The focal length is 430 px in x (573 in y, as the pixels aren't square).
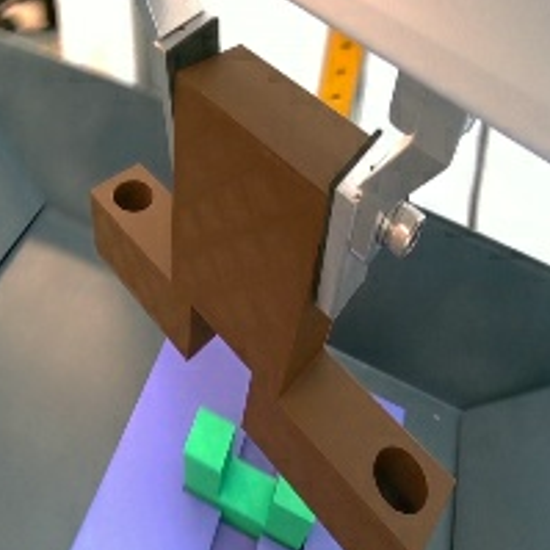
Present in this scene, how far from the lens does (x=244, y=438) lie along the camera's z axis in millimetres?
377

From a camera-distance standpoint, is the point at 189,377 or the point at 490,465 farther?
the point at 490,465

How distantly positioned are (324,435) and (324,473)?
1.0 centimetres

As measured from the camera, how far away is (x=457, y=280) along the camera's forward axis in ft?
1.397

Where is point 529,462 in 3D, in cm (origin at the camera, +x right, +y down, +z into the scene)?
(23.3, 13.0, 40.7)

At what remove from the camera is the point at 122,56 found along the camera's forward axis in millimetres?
491

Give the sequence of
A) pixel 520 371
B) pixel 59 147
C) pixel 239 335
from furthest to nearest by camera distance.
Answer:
pixel 59 147 → pixel 520 371 → pixel 239 335

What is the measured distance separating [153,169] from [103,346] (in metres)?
0.155

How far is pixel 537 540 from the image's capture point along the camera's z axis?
368 mm

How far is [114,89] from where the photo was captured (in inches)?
17.29

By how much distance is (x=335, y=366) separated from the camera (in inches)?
6.84

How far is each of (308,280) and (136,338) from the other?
37.9cm

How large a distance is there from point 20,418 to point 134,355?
0.120 m

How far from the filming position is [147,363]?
453mm

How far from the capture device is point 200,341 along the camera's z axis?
19.6 centimetres

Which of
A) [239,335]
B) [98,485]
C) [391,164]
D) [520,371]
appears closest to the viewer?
[391,164]

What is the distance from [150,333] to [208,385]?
0.113 metres

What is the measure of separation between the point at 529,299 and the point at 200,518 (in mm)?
328

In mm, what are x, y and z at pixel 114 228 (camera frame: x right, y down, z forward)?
(-75, -16, 196)

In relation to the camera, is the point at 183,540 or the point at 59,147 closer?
the point at 183,540

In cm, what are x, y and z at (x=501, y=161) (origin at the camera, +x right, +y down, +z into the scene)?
(22.5, -8.4, 45.2)

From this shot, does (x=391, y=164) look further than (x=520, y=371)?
No

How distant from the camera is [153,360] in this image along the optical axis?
45.5 cm
